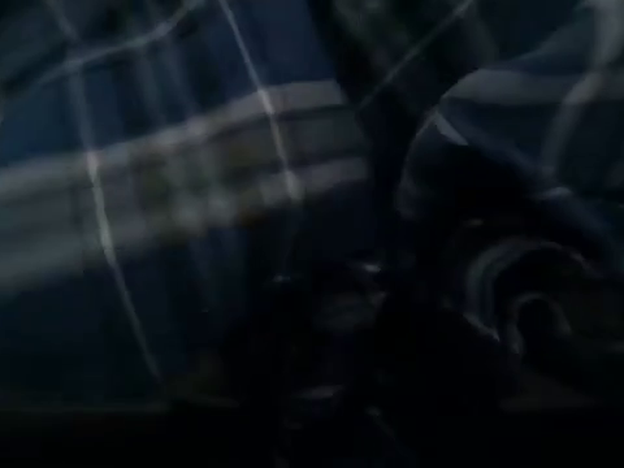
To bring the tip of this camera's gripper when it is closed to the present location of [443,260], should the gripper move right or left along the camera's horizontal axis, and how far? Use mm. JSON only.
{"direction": "right", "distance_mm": 35}

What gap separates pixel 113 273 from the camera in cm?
11.4

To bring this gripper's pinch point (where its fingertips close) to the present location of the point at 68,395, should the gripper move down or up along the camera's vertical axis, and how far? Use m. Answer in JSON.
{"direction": "down", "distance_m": 0.025}

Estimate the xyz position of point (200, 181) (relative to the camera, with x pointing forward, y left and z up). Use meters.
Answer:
(0.120, 0.032, 0.015)

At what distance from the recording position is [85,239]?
0.12 meters

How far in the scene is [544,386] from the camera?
0.06 m

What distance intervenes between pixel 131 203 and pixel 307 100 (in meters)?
0.06

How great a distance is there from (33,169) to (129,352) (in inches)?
2.41

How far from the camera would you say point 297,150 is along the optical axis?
0.12 m

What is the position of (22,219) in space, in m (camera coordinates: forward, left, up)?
(0.116, 0.083, 0.004)

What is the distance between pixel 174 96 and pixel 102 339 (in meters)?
0.07

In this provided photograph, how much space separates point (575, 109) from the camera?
129 mm

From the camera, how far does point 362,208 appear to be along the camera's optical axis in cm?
12.7

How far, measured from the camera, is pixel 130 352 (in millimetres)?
116

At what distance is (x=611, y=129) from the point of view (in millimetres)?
131

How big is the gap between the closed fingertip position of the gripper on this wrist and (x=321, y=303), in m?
0.01

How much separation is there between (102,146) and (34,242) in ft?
0.11

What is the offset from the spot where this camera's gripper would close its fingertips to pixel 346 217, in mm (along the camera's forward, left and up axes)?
(16, -4, 24)

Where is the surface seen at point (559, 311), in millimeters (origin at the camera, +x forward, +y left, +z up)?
(125, -72, -23)

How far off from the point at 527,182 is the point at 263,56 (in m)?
0.09

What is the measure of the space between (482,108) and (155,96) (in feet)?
0.33

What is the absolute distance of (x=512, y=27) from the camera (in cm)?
14.0
